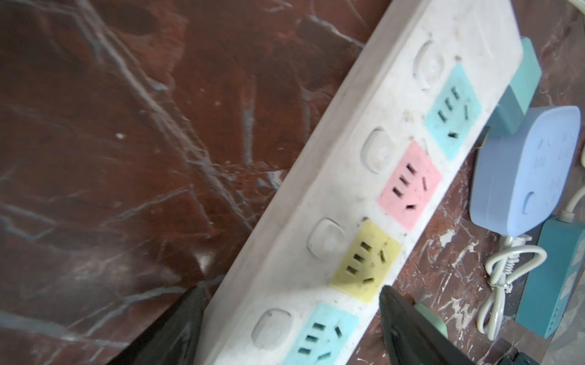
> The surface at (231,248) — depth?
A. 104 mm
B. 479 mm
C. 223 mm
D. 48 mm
A
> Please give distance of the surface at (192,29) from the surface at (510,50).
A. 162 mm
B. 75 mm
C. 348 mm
A
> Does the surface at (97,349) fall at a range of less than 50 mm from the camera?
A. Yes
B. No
B
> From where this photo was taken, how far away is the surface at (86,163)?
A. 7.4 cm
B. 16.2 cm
A
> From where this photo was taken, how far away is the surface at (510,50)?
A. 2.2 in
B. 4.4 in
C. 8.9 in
B
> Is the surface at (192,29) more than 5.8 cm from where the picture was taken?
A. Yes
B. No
A
